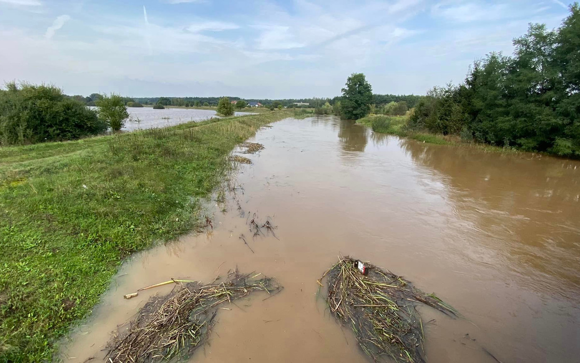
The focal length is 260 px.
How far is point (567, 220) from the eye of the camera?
24.0 feet

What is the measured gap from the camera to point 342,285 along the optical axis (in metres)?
4.23

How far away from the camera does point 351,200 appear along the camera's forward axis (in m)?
8.26

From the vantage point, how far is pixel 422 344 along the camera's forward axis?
335 cm

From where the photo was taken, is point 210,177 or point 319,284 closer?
point 319,284

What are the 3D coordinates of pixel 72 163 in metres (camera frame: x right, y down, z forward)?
(-6.61, -0.54, 7.91)

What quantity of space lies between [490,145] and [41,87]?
2881 cm

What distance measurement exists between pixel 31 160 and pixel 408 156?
17.9 m

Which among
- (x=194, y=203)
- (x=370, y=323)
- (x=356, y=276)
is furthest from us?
(x=194, y=203)

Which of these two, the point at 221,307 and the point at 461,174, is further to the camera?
the point at 461,174

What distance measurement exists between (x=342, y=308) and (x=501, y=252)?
4148 millimetres

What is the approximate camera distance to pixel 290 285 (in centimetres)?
440

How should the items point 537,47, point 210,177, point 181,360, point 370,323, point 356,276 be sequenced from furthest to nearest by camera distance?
point 537,47 → point 210,177 → point 356,276 → point 370,323 → point 181,360

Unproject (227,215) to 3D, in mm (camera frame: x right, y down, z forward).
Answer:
(-1666, 901, 6980)

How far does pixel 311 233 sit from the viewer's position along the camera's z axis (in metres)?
6.15

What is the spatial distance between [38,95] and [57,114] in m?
1.42

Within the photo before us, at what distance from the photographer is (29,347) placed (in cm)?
291

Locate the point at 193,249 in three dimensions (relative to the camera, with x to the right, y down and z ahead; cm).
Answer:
(-197, 138, 532)

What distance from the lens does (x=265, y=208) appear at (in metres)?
7.52

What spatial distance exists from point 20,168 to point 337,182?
982 centimetres

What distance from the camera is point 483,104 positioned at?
59.9 feet

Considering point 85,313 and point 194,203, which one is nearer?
point 85,313

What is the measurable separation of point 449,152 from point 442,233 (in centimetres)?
1318
